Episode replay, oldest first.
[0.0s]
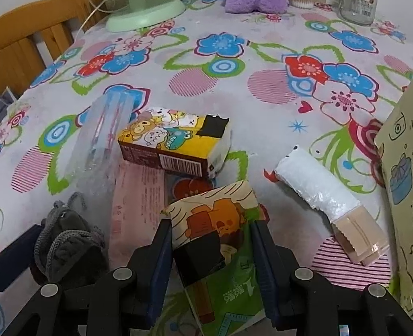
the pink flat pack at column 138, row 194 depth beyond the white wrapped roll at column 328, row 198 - 28 millimeters
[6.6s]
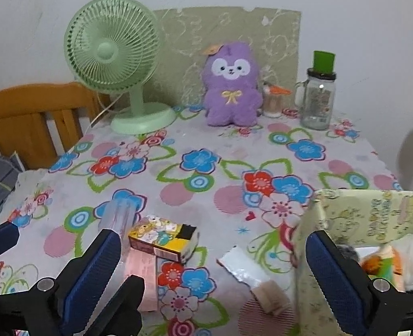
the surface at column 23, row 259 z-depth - 270 millimeters
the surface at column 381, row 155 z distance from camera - 718 millimeters
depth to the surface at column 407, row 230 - 228 millimeters
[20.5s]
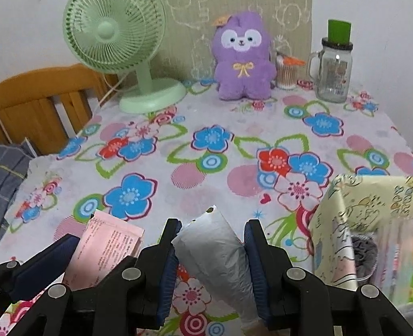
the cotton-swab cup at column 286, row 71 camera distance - 536 millimeters
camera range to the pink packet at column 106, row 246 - 128 millimeters
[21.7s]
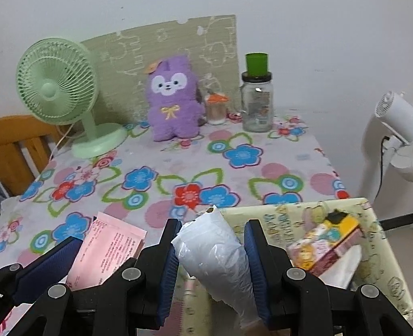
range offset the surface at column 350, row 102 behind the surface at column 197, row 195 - 243 millimeters
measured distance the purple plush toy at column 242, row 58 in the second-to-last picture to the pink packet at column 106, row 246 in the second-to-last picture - 483 millimeters
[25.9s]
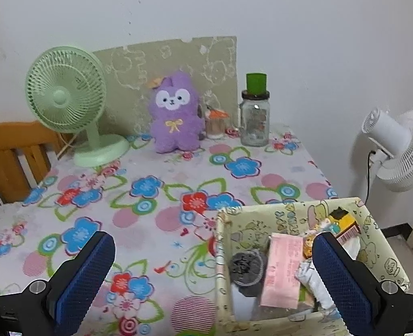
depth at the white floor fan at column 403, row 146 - 586 millimeters
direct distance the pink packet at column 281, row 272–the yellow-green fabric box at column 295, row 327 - 78 millimeters
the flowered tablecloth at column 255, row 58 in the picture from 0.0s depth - 279 millimeters
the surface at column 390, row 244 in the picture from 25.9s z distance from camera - 1108 millimeters
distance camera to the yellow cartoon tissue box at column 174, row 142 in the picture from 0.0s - 163 millimeters
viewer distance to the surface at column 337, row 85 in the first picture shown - 235 millimeters
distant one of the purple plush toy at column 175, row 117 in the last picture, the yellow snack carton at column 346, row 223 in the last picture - the purple plush toy
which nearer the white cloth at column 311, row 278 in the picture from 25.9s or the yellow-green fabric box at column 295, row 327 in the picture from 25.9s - the yellow-green fabric box
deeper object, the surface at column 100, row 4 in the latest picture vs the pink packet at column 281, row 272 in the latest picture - the surface at column 100, row 4 in the latest picture
